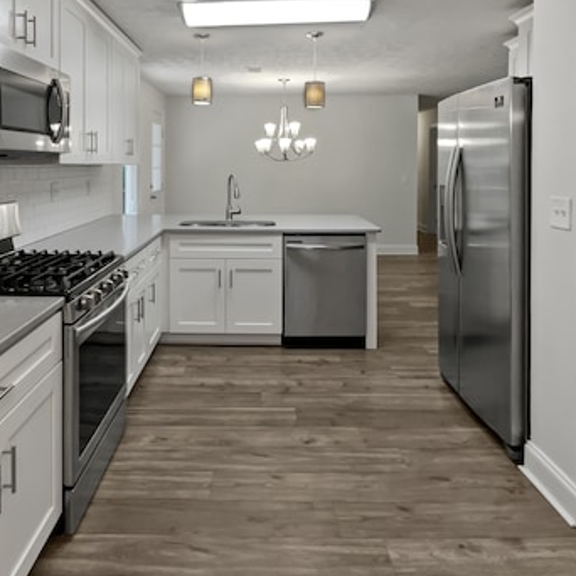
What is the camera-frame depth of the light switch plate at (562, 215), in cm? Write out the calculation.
Edges: (561, 196), (560, 230)
Real span across the view ≈ 12.5 cm
Apparent span = √((561 − 560)² + (230 − 196)²) = 34 px
Focal length ≈ 870 px
Depth = focal length × real span / apparent span = 870 × 12.5 / 34 = 319.9 cm
